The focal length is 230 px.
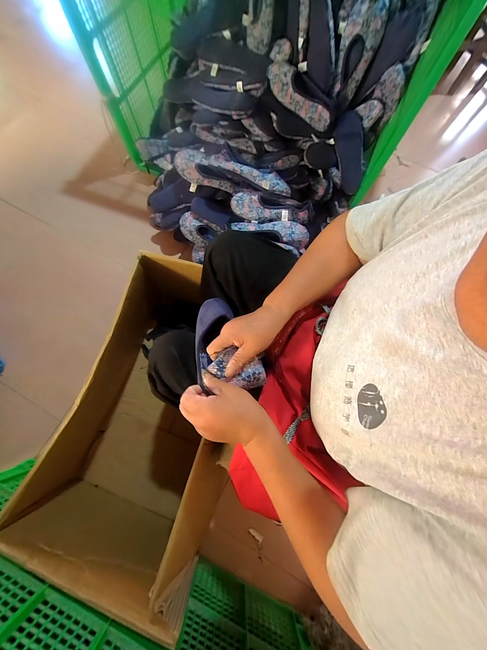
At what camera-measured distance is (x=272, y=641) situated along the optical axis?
21.93 inches

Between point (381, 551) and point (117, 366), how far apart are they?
85.0 centimetres

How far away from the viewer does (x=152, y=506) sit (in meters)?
0.724

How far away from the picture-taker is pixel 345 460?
26.7cm

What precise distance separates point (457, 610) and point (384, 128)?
1118 mm

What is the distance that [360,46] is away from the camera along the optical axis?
69.1cm

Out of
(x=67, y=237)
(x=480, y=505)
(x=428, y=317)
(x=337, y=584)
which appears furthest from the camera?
(x=67, y=237)

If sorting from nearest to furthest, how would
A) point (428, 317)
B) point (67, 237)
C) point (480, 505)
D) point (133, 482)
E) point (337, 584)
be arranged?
point (480, 505) → point (428, 317) → point (337, 584) → point (133, 482) → point (67, 237)

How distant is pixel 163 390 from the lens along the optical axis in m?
0.445

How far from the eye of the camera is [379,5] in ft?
2.111

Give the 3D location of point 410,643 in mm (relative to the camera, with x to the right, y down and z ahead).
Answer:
(133, 252, 181)

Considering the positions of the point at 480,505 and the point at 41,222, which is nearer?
the point at 480,505

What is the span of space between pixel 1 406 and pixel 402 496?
1221 millimetres

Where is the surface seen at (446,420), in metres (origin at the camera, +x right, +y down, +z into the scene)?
(0.149, 0.070, 0.168)

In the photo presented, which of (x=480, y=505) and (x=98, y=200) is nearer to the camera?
(x=480, y=505)

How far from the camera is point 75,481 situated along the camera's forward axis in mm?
716

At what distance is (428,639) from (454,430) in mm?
155

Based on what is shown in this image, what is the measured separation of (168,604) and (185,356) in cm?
53.1

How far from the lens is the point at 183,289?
0.798 metres

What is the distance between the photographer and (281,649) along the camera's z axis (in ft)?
1.805

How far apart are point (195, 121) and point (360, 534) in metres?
1.147

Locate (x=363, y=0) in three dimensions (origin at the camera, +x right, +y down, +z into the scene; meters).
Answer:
(0.340, -0.920, 0.647)
